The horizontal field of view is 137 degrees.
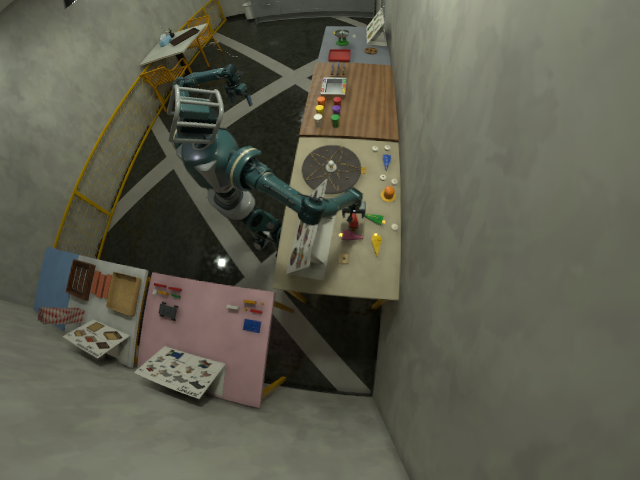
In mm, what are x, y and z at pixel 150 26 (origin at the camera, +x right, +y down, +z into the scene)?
(-2469, -3110, 2441)

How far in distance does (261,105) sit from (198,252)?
1884 mm

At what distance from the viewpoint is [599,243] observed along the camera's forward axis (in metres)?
0.169

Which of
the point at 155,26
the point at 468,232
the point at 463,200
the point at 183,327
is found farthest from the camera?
the point at 155,26

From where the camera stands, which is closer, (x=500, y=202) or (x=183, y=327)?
(x=500, y=202)

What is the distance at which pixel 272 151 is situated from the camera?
8.606 feet

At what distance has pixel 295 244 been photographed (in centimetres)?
135.5

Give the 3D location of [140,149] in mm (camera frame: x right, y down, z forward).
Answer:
(-2436, -1228, 2917)

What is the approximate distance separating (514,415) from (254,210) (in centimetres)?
132.3

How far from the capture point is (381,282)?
1296 mm

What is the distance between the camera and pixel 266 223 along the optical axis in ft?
4.904

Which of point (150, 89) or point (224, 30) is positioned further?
point (224, 30)

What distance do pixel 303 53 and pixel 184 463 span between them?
434.8cm

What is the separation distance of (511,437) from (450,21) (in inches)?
39.00

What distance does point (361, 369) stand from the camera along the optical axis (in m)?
1.868

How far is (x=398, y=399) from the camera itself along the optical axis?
0.968 metres

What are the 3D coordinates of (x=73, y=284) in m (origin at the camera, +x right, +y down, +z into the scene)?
(-1.929, 0.348, 1.441)

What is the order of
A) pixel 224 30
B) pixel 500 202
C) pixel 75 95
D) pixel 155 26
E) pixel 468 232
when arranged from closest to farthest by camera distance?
pixel 500 202 < pixel 468 232 < pixel 75 95 < pixel 155 26 < pixel 224 30

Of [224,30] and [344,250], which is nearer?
[344,250]

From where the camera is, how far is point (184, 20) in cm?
308.3

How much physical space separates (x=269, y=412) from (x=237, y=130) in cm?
277.4

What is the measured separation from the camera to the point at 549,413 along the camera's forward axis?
188 mm

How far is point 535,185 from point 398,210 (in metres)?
1.131
